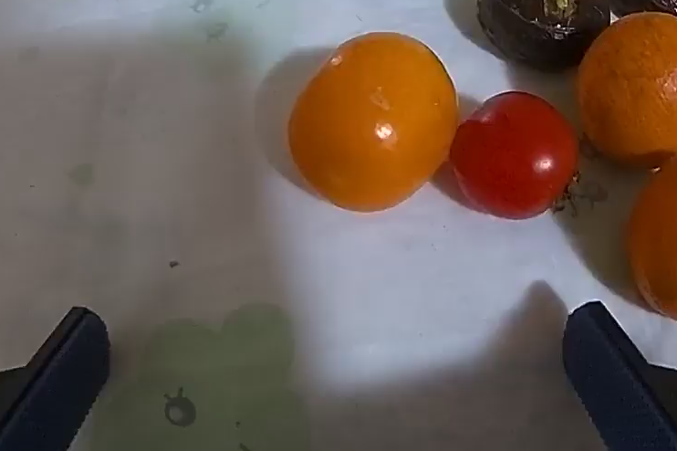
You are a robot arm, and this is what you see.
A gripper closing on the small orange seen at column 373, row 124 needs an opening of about 31 millimeters.
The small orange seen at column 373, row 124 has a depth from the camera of 104 millimeters.
